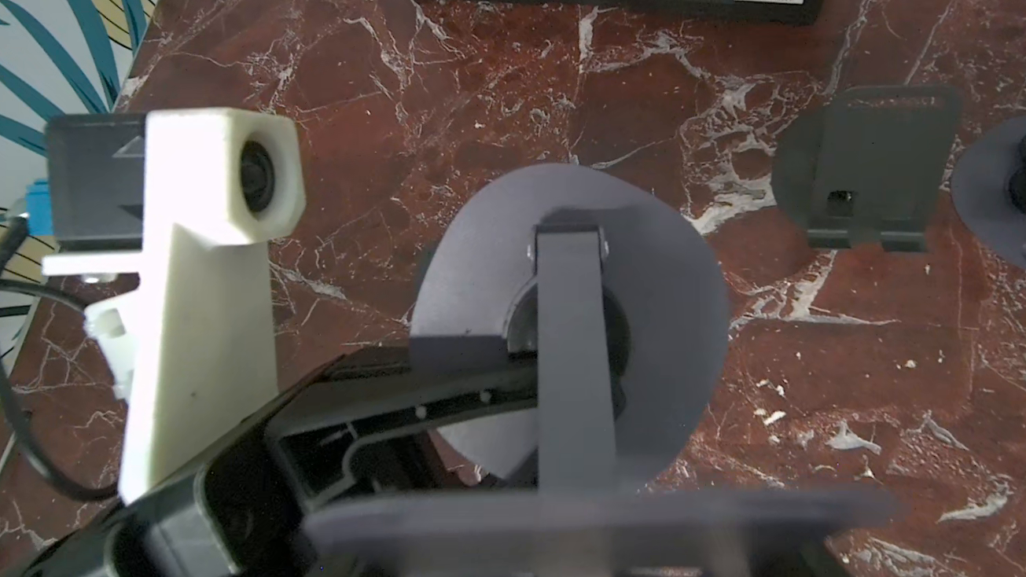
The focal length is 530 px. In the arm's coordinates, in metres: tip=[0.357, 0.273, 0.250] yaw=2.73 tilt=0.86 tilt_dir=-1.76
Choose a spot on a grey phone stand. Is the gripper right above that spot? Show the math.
Grey phone stand: pixel (568, 362)
Where the gripper would land: (622, 488)
Gap right in the image ≈ -0.004 m
Gap up in the image ≈ 0.027 m
Image right, in the arm's axes = (cos(yaw), sin(yaw)) = (cos(2.73), sin(2.73)) = (-0.916, 0.400)
Image up, in the arm's axes = (-sin(yaw), cos(yaw)) = (-0.400, -0.916)
Move = gap right * image right + gap up * image up = -0.004 * (-0.916, 0.400) + 0.027 * (-0.400, -0.916) = (-0.007, -0.026) m
Goal = tip + move = (0.357, 0.273) + (-0.007, -0.026) = (0.350, 0.247) m
Length of the move = sqrt((-0.007)^2 + (-0.026)^2) = 0.027 m
Lined up (within 0.02 m)? 0.027 >= 0.02, so no
